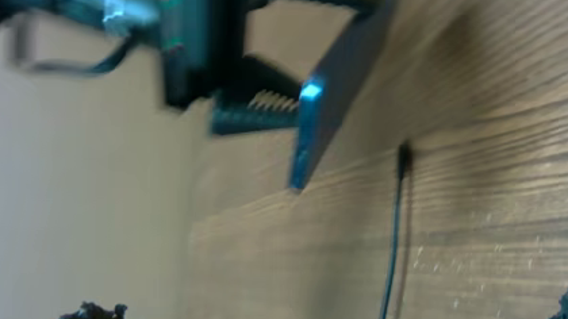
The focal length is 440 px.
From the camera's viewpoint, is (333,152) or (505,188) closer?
(505,188)

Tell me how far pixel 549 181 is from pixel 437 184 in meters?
0.09

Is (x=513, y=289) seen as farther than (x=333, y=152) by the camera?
No

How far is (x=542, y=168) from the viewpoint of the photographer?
230 mm

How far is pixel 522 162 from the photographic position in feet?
0.80

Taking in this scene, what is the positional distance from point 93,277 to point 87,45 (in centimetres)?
46.3

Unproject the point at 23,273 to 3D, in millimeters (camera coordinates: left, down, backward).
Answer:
(464, 206, -842)

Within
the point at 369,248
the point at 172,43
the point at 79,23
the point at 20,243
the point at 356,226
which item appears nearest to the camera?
the point at 172,43

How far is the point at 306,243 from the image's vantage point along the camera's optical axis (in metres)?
0.47

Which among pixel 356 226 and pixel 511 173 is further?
pixel 356 226

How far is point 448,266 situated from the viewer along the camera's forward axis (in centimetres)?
28.1

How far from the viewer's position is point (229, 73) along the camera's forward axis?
0.28 meters

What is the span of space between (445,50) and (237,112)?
16.8 cm

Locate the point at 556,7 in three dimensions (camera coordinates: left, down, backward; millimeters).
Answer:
(-158, -89, -238)

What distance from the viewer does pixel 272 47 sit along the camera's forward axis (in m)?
0.66

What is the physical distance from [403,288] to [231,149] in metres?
0.49

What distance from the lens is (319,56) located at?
51.2 cm

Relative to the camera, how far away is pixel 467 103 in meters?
0.29

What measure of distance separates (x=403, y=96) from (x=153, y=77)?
2.492 feet

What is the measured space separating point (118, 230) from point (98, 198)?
0.07 metres

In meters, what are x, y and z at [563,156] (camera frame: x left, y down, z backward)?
(-0.151, -0.002, -0.220)

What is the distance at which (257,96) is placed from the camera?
10.97 inches

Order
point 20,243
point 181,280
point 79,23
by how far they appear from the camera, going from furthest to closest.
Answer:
1. point 181,280
2. point 20,243
3. point 79,23
